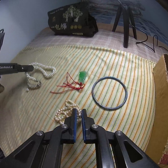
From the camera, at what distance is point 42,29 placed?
1.434 ft

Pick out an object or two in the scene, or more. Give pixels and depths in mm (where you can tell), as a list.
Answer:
- white pearl necklace (46, 71)
- striped cloth (115, 64): 176 mm
- thin blue bangle (110, 93)
- green jade pendant (82, 77): 171 mm
- torn cardboard box (162, 90)
- dark printed bag (70, 20)

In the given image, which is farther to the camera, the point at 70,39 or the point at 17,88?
the point at 70,39

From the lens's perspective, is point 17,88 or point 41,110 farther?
point 17,88

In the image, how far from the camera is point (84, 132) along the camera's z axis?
7.1 cm

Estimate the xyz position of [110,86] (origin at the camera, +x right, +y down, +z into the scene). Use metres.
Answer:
(0.054, 0.003, 0.152)

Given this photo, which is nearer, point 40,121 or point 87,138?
point 87,138

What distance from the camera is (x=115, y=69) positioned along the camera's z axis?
171 mm

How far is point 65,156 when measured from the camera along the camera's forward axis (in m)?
0.095

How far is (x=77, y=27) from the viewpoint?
247mm

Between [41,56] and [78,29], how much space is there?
0.173 meters

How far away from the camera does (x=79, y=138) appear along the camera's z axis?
4.38 inches

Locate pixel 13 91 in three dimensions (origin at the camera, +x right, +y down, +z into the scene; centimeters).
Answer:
(-24.8, 2.1, 19.6)

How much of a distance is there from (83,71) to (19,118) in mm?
207

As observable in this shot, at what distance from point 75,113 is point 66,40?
0.917 ft

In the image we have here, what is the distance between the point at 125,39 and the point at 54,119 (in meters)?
0.305

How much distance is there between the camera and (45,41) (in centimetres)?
32.1

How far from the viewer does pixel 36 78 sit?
0.198 m
